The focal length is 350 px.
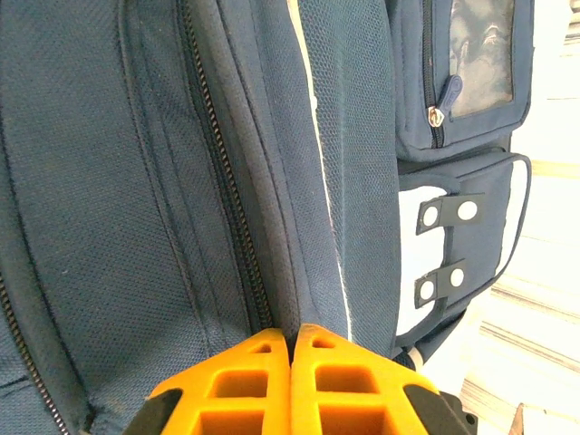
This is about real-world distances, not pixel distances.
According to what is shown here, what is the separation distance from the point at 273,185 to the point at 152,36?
46 mm

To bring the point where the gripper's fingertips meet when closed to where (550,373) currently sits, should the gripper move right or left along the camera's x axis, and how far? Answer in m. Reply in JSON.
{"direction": "right", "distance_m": 0.423}

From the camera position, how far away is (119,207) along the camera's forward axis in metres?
0.089

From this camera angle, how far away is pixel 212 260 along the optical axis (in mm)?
100

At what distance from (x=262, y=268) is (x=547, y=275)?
65.7cm

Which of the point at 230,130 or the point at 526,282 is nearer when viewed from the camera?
the point at 230,130

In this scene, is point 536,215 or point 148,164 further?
point 536,215

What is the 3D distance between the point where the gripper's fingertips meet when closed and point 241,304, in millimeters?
19

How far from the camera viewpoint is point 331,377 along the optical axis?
0.072 metres

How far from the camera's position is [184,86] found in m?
0.088

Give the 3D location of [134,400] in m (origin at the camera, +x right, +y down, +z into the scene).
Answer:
(-0.042, 0.051, 0.096)

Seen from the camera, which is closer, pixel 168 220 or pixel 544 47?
pixel 168 220

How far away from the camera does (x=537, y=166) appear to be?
60.2 centimetres

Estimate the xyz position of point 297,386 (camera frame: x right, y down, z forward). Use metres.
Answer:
(0.002, 0.031, 0.063)

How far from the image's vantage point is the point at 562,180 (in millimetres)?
576

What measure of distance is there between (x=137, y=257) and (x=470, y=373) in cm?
72.9

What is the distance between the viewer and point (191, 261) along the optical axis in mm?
98

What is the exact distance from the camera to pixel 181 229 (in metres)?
0.096

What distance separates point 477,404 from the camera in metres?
0.634

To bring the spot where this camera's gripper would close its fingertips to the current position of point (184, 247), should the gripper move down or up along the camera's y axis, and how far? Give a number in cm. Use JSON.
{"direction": "up", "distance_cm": 2.5}

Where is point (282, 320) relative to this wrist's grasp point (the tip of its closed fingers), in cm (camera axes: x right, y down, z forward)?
(-0.2, -0.7, -0.4)

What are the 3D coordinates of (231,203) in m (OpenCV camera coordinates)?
(-0.015, -0.003, 0.096)

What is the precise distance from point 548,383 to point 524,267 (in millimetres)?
185
